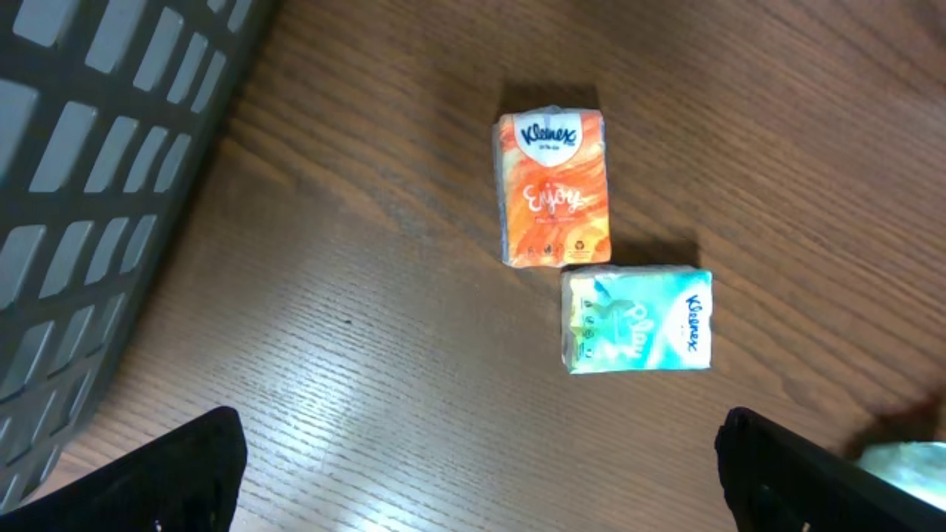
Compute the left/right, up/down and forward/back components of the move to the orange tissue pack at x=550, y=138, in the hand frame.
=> Right 36 mm, up 27 mm, forward 163 mm
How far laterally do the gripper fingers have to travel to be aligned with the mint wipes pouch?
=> Right 80 mm
